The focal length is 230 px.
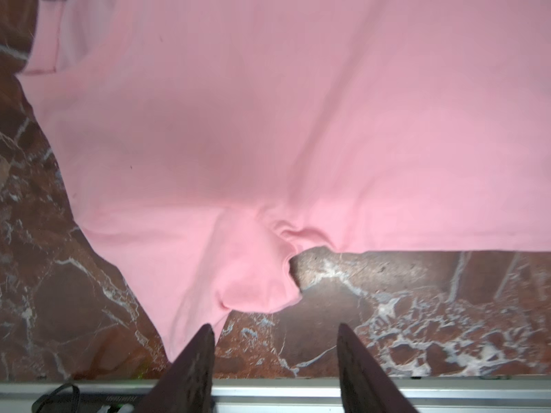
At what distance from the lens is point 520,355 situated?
215 mm

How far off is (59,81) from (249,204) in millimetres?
200

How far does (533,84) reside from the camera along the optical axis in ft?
0.601

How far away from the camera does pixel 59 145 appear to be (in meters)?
0.216

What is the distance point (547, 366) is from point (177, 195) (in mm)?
373

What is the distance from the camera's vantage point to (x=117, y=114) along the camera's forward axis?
208 mm

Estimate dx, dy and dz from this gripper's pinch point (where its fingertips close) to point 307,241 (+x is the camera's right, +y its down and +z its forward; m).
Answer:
(0.031, -0.021, 0.119)

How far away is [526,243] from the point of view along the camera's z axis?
20.1cm

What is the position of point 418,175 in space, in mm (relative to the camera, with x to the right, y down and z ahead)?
(122, -25, 198)

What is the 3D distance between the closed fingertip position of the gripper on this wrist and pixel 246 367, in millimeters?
177

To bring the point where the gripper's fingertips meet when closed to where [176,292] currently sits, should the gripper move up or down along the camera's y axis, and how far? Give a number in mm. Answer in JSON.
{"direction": "down", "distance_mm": 28}

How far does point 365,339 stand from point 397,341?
29 millimetres

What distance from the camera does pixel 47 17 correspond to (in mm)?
200

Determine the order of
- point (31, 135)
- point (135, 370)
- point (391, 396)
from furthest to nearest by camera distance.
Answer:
point (135, 370) > point (31, 135) > point (391, 396)

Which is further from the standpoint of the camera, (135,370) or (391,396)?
(135,370)

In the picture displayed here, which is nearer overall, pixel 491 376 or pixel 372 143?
pixel 372 143

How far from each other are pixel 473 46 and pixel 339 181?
141 millimetres

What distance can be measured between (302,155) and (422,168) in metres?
0.102

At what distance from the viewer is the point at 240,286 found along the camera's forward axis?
0.730ft

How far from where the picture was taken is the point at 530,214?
197 millimetres

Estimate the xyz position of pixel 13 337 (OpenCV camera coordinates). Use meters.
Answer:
(-0.284, 0.133, 0.250)

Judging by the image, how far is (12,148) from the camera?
219 millimetres

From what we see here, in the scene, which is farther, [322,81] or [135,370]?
[135,370]

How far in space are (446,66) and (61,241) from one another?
1.242 feet

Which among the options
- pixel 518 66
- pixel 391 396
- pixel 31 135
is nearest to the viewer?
pixel 391 396

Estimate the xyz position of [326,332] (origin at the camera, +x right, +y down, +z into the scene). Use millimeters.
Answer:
(49, 114, 225)

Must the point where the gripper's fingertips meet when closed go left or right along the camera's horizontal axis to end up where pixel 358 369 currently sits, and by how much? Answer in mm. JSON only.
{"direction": "right", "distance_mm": 26}
